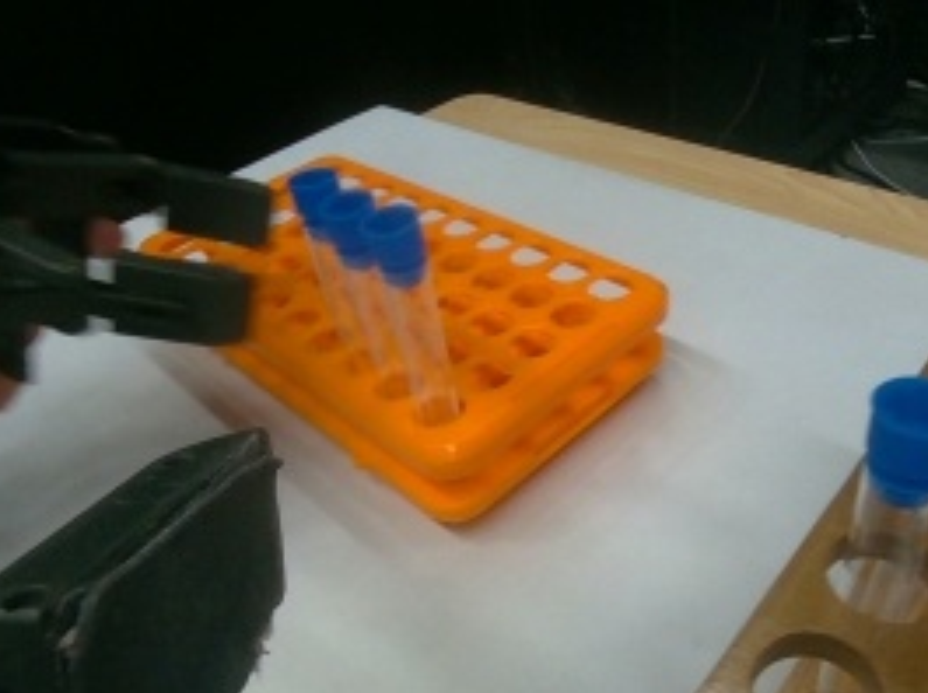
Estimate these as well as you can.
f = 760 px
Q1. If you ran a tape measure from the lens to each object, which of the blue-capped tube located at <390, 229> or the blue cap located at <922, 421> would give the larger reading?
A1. the blue-capped tube

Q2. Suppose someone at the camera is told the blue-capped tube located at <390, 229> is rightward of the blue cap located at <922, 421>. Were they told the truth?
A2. no

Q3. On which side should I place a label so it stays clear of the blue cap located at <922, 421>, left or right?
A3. left

